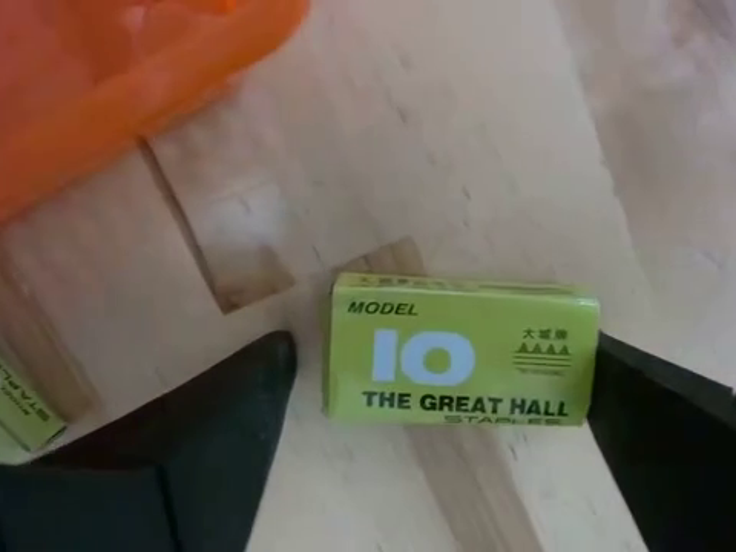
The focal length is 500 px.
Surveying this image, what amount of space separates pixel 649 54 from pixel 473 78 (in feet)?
0.13

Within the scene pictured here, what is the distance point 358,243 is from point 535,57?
0.176ft

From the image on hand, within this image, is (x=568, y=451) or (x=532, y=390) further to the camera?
(x=568, y=451)

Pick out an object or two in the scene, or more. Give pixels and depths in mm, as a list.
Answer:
- yellow-green staple box (463, 351): 96 mm

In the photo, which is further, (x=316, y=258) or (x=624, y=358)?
(x=316, y=258)

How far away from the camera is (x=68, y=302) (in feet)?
0.35

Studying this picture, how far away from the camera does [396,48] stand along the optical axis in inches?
3.93

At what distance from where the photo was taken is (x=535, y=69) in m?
0.10

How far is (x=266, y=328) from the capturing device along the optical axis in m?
0.11

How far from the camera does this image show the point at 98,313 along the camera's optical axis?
0.356 ft

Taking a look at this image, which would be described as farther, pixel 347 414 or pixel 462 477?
pixel 462 477

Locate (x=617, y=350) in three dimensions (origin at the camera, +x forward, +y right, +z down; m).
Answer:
(0.090, 0.047, 0.014)

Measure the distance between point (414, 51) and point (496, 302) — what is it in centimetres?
5.3

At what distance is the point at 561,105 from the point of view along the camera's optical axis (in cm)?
10.4

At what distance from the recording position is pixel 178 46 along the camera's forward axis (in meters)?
0.05

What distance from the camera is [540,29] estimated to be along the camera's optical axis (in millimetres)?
101

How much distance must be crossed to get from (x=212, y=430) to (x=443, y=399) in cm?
4.6

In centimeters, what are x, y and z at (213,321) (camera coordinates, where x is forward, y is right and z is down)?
(11.0, -3.3, 1.0)
